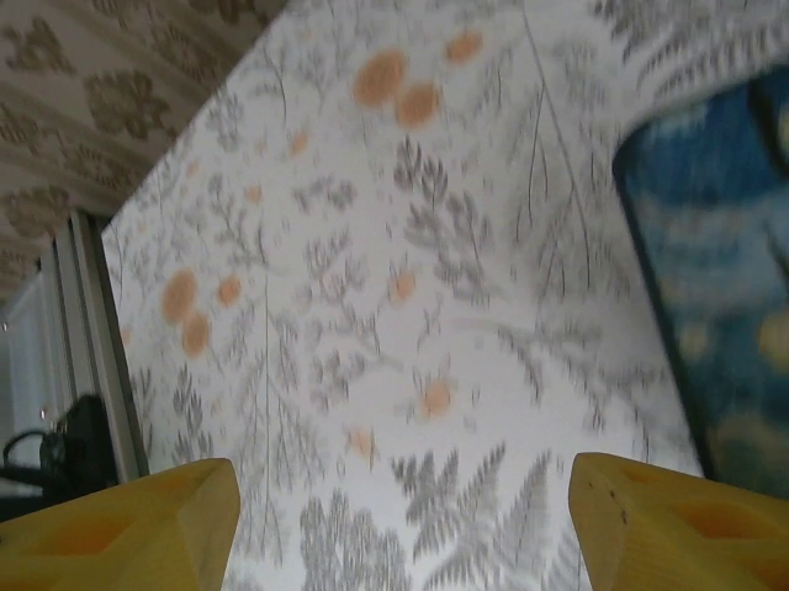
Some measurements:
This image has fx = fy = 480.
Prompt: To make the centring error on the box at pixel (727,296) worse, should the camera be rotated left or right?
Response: left

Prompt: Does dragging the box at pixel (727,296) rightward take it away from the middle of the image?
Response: yes

